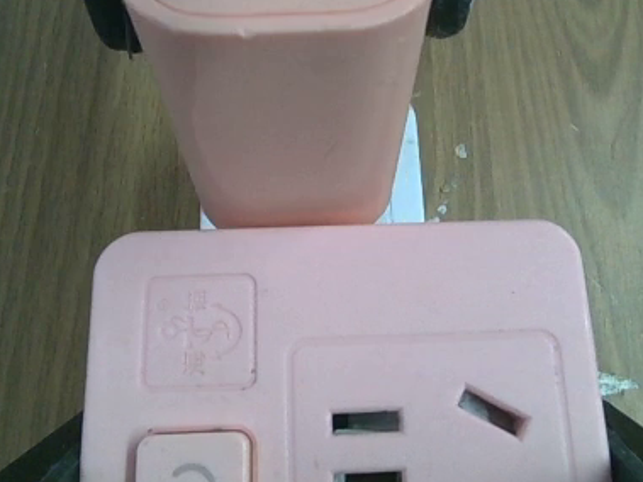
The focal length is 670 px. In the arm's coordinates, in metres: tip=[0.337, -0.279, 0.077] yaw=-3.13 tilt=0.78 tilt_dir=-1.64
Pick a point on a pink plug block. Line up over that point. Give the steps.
Pink plug block: pixel (338, 414)
Where the gripper would land: (353, 444)
Offset right in the picture: about -0.004 m
Offset up in the picture: about 0.004 m
Picture right, in the arm's axes = (cos(yaw), sin(yaw)) = (cos(-3.13), sin(-3.13)) = (-1.000, -0.012)
Picture up, in the arm's axes = (-sin(yaw), cos(yaw)) = (0.012, -1.000)
Move = offset right * picture right + offset up * picture up = -0.004 * (-1.000, -0.012) + 0.004 * (0.012, -1.000) = (0.004, -0.004) m
Goal = tip + move = (0.337, -0.279) + (0.004, -0.004) = (0.341, -0.283) m
Length of the move = sqrt(0.004^2 + (-0.004)^2) = 0.006 m
Lined up already (within 0.02 m)? 0.006 < 0.02, so yes
